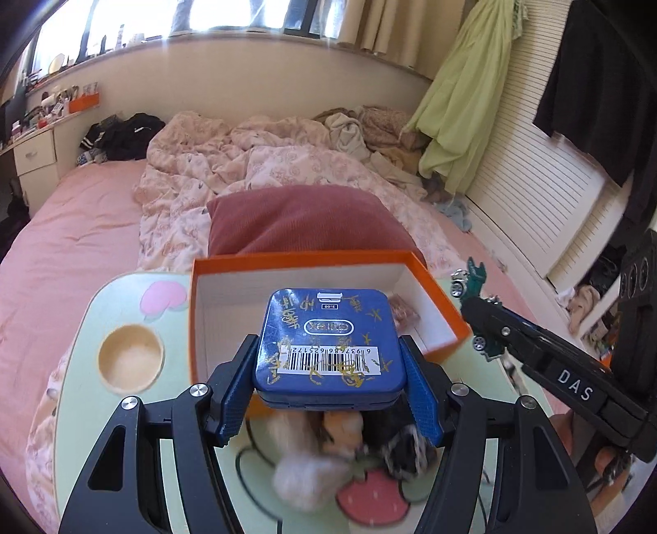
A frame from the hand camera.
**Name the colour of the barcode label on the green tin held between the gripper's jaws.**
The tin is blue, not green, and its barcode label is white.

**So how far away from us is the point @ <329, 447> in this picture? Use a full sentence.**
The point @ <329, 447> has a depth from the camera of 5.8in.

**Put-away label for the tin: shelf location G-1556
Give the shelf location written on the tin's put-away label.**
The shelf location is G-1556.

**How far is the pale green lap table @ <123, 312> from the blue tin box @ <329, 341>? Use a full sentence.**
In the real scene, the pale green lap table @ <123, 312> and the blue tin box @ <329, 341> are separated by 9.6in, point to point.

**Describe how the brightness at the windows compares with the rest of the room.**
The windows are very bright and washed out, while the rest of the room is dimmer.

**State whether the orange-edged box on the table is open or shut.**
It is open at the top, with its white inside showing.

